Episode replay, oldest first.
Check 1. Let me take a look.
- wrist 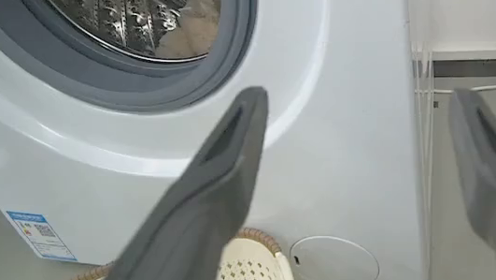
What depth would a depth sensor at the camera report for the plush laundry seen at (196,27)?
0.665 m
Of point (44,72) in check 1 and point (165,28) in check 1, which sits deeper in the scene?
point (165,28) in check 1
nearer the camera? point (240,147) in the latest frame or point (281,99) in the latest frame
point (240,147) in the latest frame
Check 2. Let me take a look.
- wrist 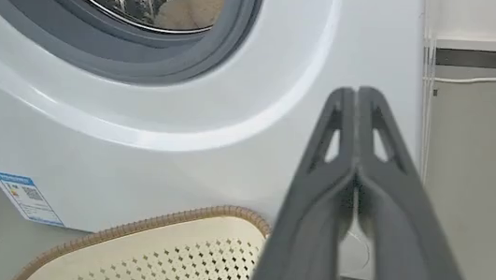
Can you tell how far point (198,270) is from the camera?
0.638 m
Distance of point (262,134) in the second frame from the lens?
0.477 m
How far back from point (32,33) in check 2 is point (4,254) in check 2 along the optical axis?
0.285 m
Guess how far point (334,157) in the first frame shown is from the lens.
0.463 m
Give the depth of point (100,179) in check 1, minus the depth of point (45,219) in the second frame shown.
-0.169 m
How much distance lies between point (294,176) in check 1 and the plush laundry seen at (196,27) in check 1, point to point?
0.288 m
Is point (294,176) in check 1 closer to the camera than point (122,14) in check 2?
yep
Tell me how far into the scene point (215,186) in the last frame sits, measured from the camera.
0.571 m
